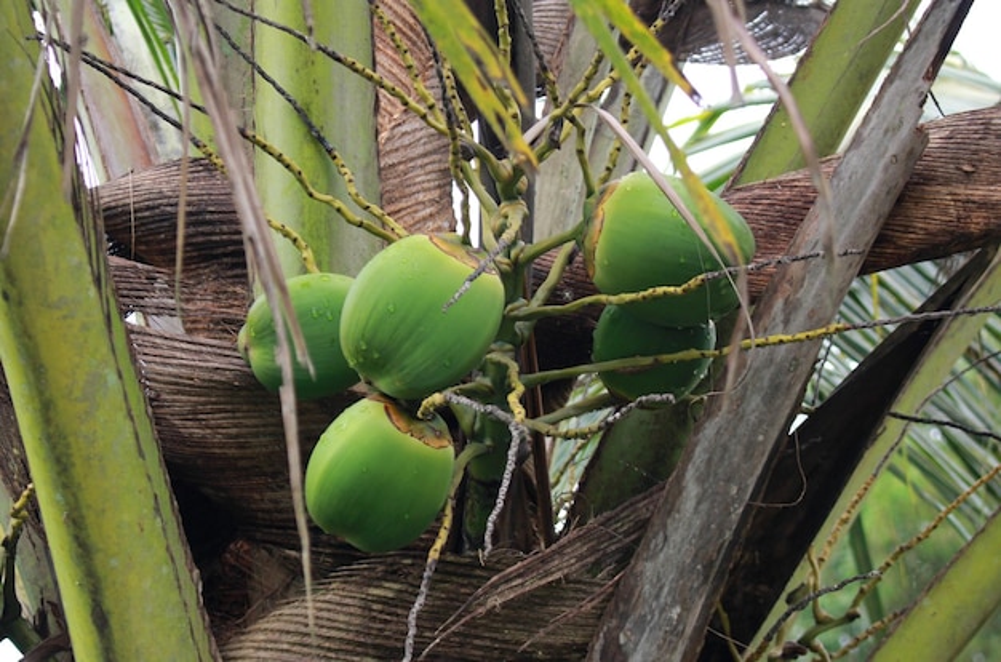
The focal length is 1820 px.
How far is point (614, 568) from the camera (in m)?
2.353
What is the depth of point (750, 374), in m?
2.351
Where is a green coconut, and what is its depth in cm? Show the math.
Pixel: (661, 250)
Edge pixels: (586, 207), (737, 298)
Apparent size = sqrt((737 - 586)^2 + (298 - 207)^2) = 176 px
Physical size: about 21.0 cm
Distance from the camera = focal length * physical size / apparent size = 1820 * 21.0 / 176 = 217.2 cm
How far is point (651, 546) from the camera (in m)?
2.313
